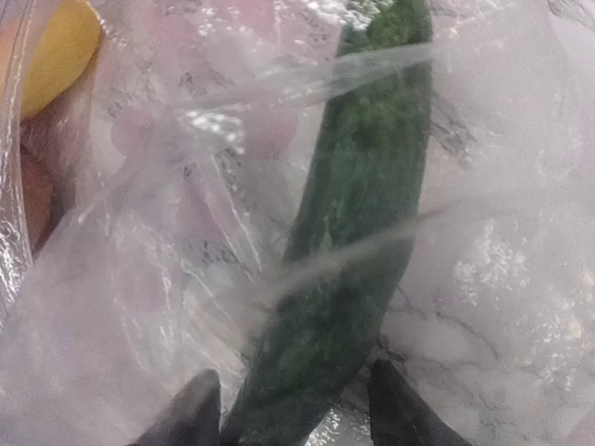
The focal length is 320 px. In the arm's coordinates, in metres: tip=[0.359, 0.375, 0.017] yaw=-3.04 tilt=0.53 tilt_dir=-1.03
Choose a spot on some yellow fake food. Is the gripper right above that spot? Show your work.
Yellow fake food: pixel (67, 46)
Where the gripper would land: (294, 381)
Error right in the picture ~ -0.102 m
Error up in the picture ~ 0.134 m
Picture right, in the arm's axes = (cos(yaw), sin(yaw)) = (cos(-3.04), sin(-3.04)) = (-0.995, -0.101)
Picture up, in the arm's axes = (-sin(yaw), cos(yaw)) = (0.101, -0.995)
Move = error right * picture right + error up * picture up = -0.102 * (-0.995, -0.101) + 0.134 * (0.101, -0.995) = (0.115, -0.123) m
New position = tip + move = (0.359, 0.375) + (0.115, -0.123) = (0.474, 0.252) m
Distance to move = sqrt(0.115**2 + (-0.123)**2) = 0.168 m
Lined up (within 0.02 m)? 0.168 >= 0.02, so no
